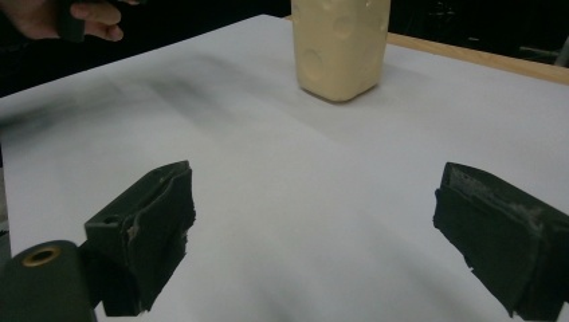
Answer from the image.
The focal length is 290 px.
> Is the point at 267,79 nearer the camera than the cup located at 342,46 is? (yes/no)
No.
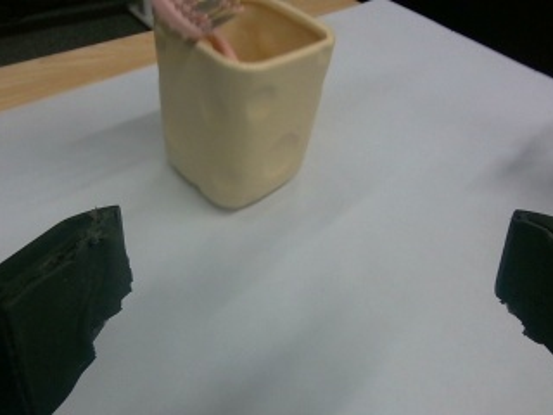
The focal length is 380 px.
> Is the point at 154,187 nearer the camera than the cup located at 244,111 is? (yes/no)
No.
